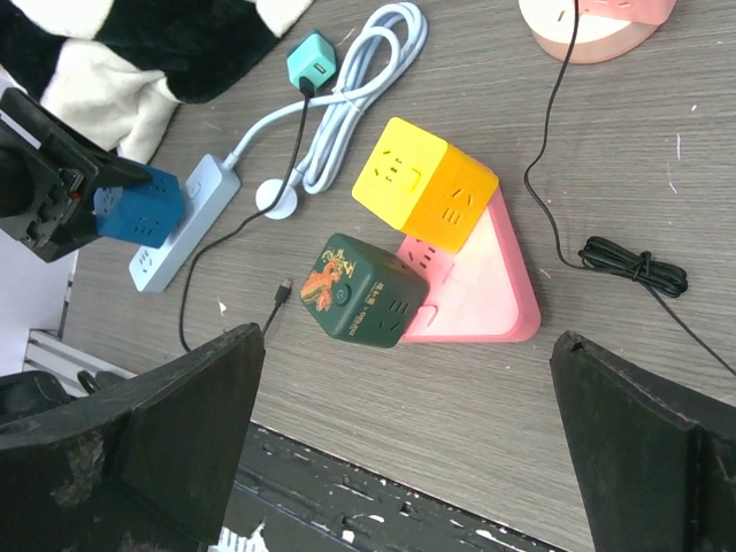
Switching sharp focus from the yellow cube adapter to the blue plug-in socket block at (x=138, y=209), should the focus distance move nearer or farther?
farther
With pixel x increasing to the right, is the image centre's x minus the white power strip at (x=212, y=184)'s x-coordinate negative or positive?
positive
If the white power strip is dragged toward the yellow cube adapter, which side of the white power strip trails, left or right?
left
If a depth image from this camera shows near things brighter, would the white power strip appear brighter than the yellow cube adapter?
no
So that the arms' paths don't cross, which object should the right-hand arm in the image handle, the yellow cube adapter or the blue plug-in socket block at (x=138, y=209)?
the yellow cube adapter
